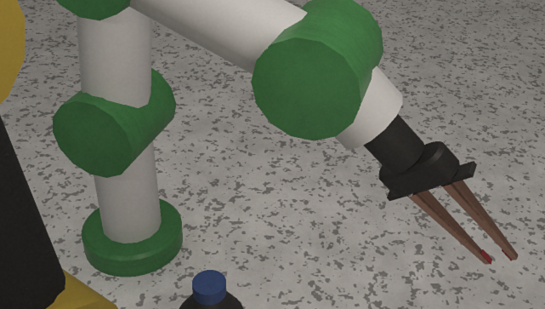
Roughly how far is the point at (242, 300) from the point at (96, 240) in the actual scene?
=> 0.191 meters.
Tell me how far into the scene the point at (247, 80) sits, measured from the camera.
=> 1.156 meters.
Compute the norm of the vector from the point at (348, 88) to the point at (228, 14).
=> 0.121 meters.
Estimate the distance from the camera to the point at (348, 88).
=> 0.469 meters.
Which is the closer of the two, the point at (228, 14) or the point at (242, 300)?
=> The point at (228, 14).
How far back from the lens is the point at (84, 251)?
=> 0.759 meters.
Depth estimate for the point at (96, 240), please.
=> 0.737 meters.
